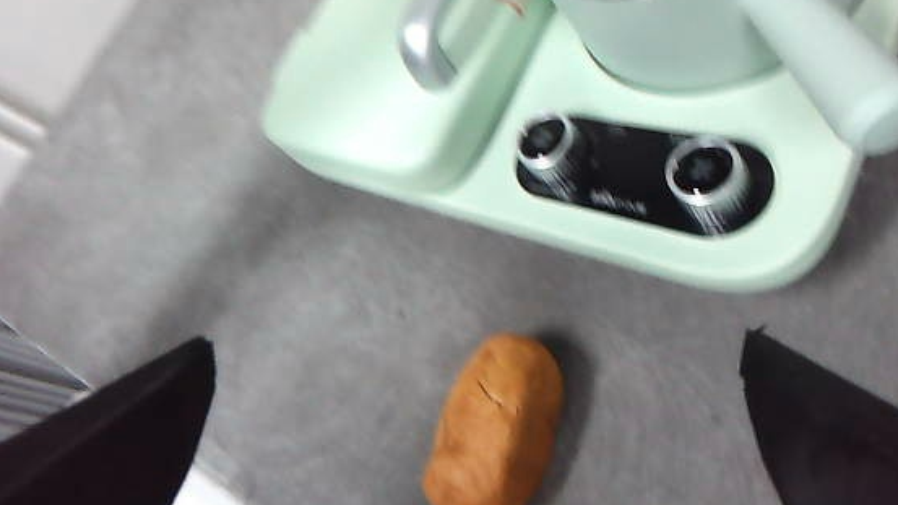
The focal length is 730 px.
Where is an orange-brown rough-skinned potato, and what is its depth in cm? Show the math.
Position in the image: (499, 421)
Edges: (442, 416), (553, 446)
Apparent span = √((553 − 442)² + (446 − 416)²) = 115 px
Real span ≈ 5.7 cm
Depth = focal length × real span / apparent span = 730 × 5.7 / 115 = 36.2 cm
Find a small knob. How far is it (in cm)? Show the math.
Position in the image: (708, 176)
Edges: (680, 143), (741, 214)
Apparent span = √((741 − 680)² + (214 − 143)²) = 94 px
Real span ≈ 4.1 cm
Depth = focal length × real span / apparent span = 730 × 4.1 / 94 = 31.8 cm
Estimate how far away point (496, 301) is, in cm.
43.2
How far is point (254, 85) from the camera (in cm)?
66.1
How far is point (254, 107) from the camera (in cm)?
64.5
